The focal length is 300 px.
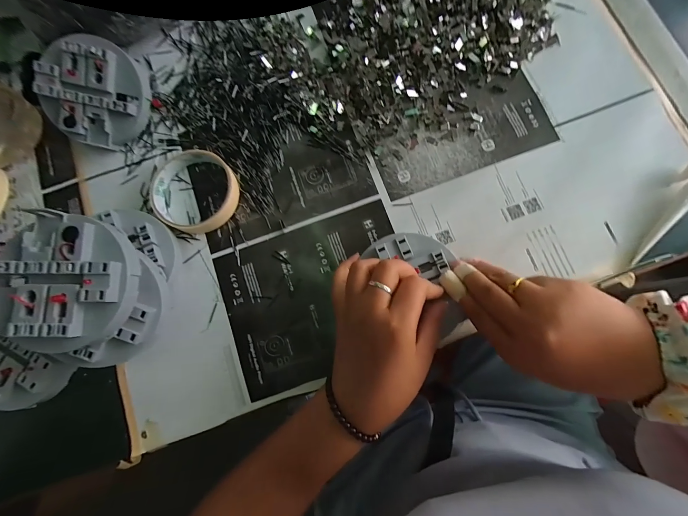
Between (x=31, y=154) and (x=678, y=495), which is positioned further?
(x=31, y=154)

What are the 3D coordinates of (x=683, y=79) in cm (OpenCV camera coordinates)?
(33.9, -17.8, 29.8)

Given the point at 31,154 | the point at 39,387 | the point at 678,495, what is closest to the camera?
the point at 678,495

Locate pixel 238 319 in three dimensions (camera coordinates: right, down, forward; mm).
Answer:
(-103, 60, 290)

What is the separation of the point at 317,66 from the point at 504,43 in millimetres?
199

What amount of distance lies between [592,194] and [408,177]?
177mm

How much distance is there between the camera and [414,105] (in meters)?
0.31

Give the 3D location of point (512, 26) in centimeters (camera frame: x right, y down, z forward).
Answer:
(17.8, -24.5, 31.5)

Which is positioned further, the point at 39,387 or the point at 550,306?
the point at 39,387

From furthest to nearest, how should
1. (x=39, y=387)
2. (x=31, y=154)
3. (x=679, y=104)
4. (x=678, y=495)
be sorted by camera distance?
(x=31, y=154)
(x=679, y=104)
(x=39, y=387)
(x=678, y=495)

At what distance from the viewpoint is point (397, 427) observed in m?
0.40

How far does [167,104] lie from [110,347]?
25.9cm

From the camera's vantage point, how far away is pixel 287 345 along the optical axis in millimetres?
282

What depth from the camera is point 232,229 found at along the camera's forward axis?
30.5cm

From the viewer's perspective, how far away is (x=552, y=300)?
19.3 centimetres

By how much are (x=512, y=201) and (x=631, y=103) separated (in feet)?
0.53

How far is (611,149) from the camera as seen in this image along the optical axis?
29.7 cm

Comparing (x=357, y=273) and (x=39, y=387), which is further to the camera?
(x=39, y=387)

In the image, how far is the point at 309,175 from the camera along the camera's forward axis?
31.2 cm

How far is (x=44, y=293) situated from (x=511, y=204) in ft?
1.30

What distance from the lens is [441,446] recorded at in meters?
0.33

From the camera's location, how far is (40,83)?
0.950ft

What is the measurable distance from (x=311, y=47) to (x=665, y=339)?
1.306ft
